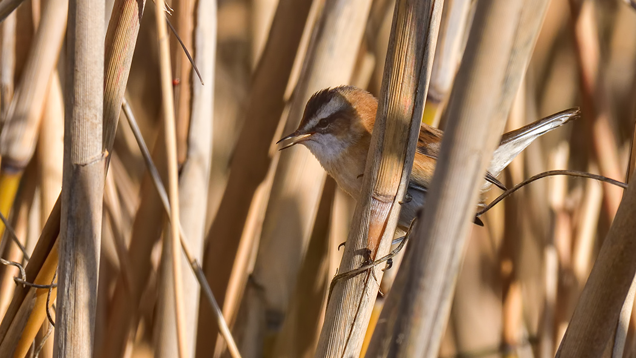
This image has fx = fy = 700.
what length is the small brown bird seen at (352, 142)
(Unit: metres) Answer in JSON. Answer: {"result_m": 0.134}
